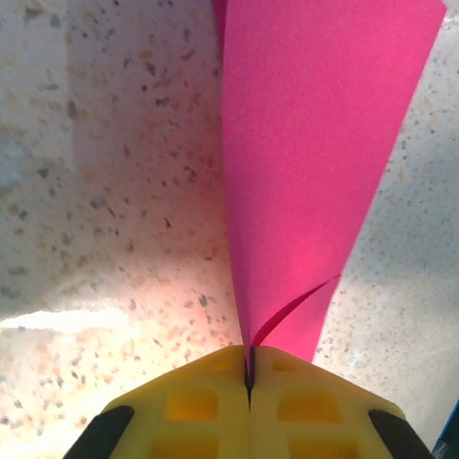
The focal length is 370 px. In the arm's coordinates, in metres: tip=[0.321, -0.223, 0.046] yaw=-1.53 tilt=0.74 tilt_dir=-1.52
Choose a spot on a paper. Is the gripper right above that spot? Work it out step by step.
Paper: pixel (320, 76)
Where the gripper would land: (171, 296)
Error right in the image: about 0.061 m
Error up in the image: about 0.063 m
Image right, in the arm's axes = (cos(yaw), sin(yaw)) = (cos(-1.53), sin(-1.53)) = (0.041, -0.999)
Image up, in the arm's axes = (-sin(yaw), cos(yaw)) = (0.999, 0.041)
Move = error right * image right + error up * image up = 0.061 * (0.041, -0.999) + 0.063 * (0.999, 0.041) = (0.065, -0.058) m
Target = tip + move = (0.321, -0.223) + (0.065, -0.058) = (0.386, -0.281) m
Distance to move = sqrt(0.065^2 + (-0.058)^2) = 0.087 m
Lined up (within 0.02 m)? 0.087 >= 0.02, so no
